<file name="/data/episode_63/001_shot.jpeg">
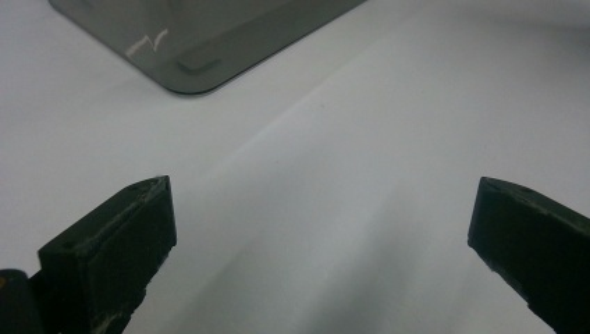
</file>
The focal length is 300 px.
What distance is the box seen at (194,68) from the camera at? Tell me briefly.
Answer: Approximately 188 millimetres.
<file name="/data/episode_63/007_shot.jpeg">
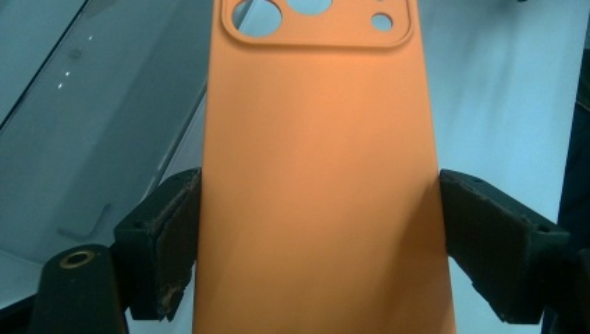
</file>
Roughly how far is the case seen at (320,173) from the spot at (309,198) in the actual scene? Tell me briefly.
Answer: Around 8 millimetres, point to point.
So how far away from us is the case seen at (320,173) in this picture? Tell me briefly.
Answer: Its depth is about 91 millimetres.
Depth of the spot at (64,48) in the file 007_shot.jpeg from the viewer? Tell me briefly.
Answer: 180 millimetres.
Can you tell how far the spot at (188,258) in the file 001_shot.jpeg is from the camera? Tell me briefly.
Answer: Its depth is about 121 millimetres.
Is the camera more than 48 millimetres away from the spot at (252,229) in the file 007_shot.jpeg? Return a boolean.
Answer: true
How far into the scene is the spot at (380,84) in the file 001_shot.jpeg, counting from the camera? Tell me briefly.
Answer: 201 millimetres, roughly.
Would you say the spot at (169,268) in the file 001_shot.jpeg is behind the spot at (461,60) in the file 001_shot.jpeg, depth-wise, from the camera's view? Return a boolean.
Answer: false
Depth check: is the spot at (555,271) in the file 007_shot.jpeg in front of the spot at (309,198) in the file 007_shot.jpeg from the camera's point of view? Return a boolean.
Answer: true
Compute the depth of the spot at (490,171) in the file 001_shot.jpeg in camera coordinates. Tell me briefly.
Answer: 166 millimetres from the camera.
